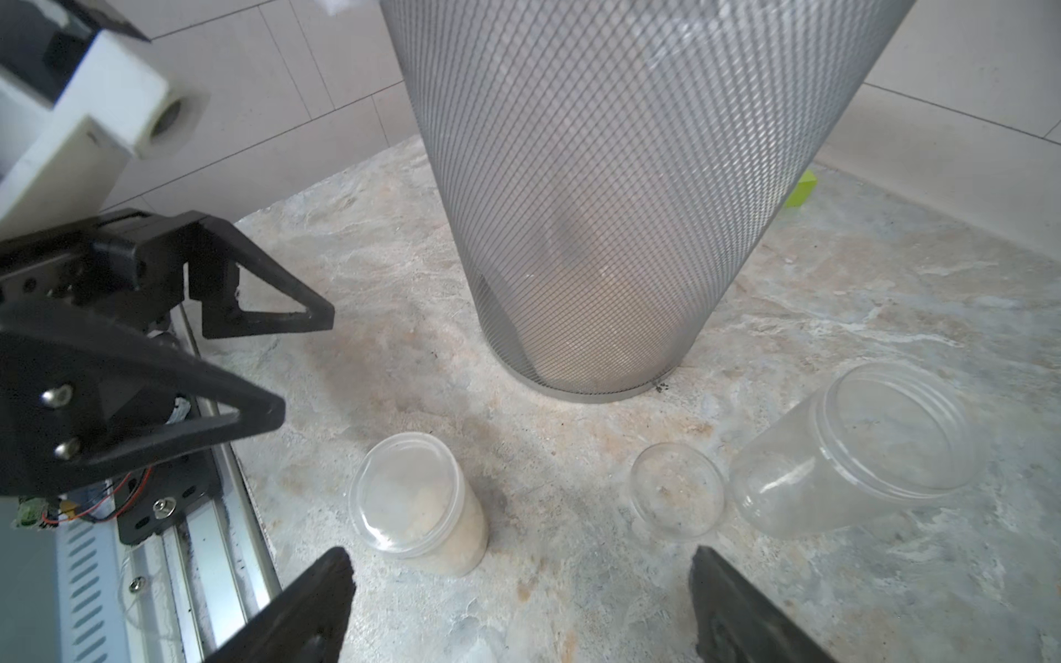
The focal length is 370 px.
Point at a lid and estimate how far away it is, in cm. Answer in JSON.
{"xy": [406, 489], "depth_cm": 18.3}
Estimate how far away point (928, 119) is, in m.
0.398
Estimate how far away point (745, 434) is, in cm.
30.5
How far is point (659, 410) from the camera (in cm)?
32.2
